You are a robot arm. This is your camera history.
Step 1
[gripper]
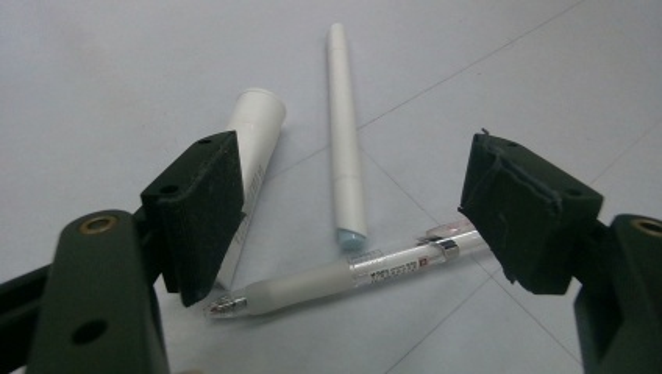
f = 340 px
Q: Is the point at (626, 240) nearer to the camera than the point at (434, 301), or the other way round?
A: the point at (626, 240)
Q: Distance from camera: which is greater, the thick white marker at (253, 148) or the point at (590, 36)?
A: the point at (590, 36)
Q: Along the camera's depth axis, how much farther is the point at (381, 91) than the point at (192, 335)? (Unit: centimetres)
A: 7.2 cm
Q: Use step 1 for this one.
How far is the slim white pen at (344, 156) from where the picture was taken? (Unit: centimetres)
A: 15.6 cm
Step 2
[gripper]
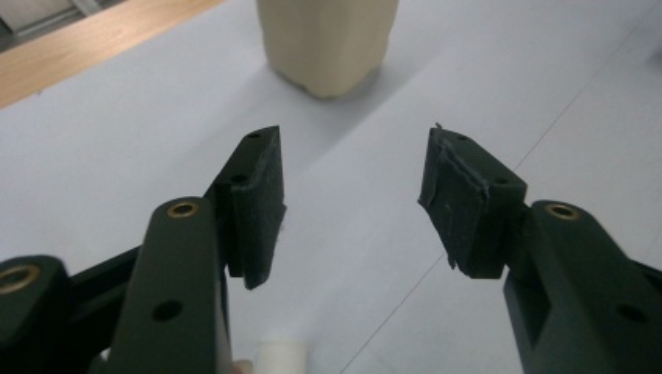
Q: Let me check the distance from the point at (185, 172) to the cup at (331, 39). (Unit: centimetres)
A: 13.1 cm
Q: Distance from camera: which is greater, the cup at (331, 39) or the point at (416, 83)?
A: the point at (416, 83)
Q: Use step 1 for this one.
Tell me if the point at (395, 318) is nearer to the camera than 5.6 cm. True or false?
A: false
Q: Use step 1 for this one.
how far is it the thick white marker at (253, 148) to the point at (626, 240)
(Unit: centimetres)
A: 12.2 cm
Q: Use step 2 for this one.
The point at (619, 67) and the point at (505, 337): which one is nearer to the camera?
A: the point at (505, 337)
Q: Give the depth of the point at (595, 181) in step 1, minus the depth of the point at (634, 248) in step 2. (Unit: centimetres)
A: -5.4 cm
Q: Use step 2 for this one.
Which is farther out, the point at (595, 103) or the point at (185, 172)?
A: the point at (595, 103)
